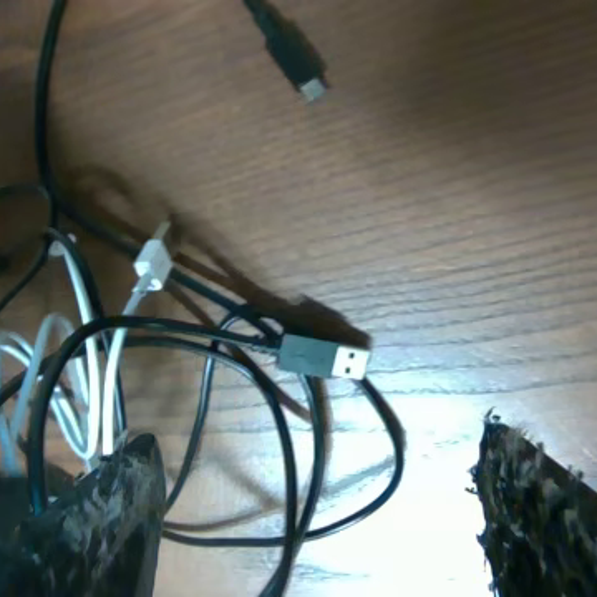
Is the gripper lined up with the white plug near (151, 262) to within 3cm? Nope.
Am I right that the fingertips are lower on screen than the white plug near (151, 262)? Yep.
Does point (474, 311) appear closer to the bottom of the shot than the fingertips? Nope.
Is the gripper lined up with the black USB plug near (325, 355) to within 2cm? Nope.
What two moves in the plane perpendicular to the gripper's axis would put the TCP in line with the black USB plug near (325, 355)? It's 0.6cm right and 3.4cm down in the gripper's frame.
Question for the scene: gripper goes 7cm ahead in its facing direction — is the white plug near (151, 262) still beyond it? Yep.
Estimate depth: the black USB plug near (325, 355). I'd estimate 20.4cm.
